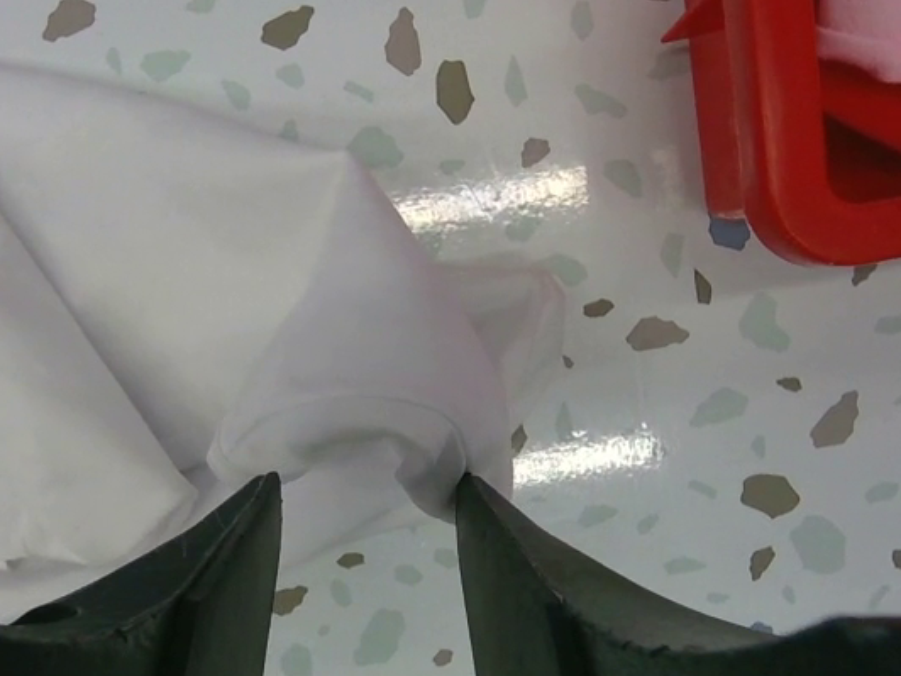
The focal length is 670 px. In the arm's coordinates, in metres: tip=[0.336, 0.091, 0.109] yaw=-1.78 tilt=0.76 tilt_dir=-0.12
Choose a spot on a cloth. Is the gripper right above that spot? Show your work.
Cloth: at (857, 22)
Where the gripper would land: (391, 427)
Gap right in the picture ≈ 0.132 m
Gap up in the picture ≈ 0.122 m
Picture right, in the arm's axes = (cos(yaw), sin(yaw)) = (cos(-1.78), sin(-1.78)) = (-0.208, -0.978)
Picture up, in the arm's axes = (-sin(yaw), cos(yaw)) = (0.978, -0.208)
Move = gap right × picture right + gap up × picture up = 0.132 × (-0.208, -0.978) + 0.122 × (0.978, -0.208) = (0.092, -0.154) m
Target = tip + move = (0.336, 0.091) + (0.092, -0.154) = (0.428, -0.063) m
Length of the move = √(0.092² + (-0.154)²) = 0.179 m
Lined up (within 0.02 m)? 0.179 ≥ 0.02, so no
